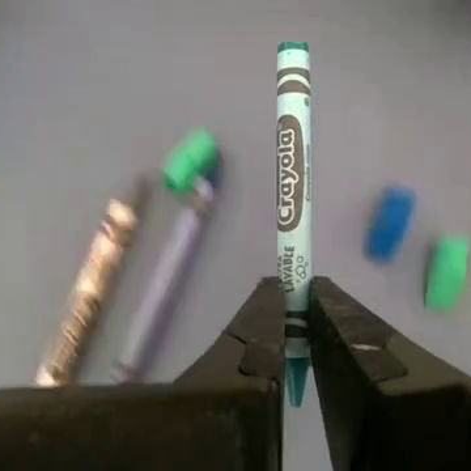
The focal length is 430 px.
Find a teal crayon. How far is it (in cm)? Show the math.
Pixel: (291, 183)
Opposite edges: (294, 42), (294, 406)
Apparent size = 406 - 42 = 364 px
Actual size ≈ 9.0 cm
Depth = focal length × actual size / apparent size = 430 × 9.0 / 364 = 10.6 cm
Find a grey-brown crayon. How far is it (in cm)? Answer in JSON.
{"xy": [89, 300], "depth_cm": 14.1}
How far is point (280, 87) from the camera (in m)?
0.11
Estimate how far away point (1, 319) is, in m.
0.14
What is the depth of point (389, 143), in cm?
15.3
